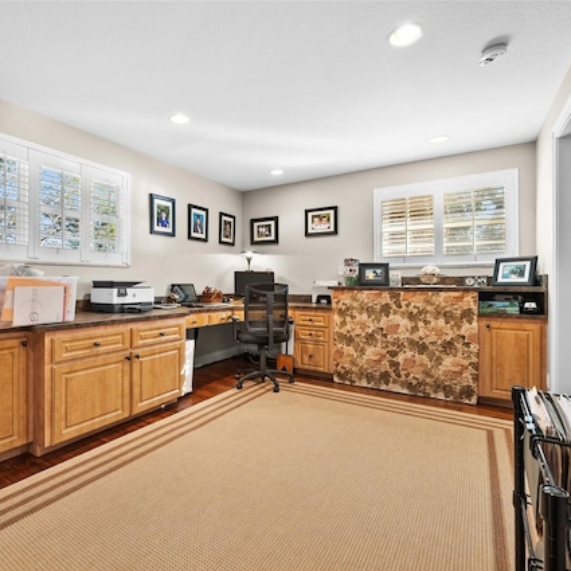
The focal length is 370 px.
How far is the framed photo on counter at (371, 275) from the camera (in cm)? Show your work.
Endpoints: (357, 275), (389, 275)
Real size ~ 36.6 cm
Size in the image = 389 - 357 = 32 px
Distance from the camera = focal length * real size / size in the image = 370 * 36.6 / 32 = 423.2 cm
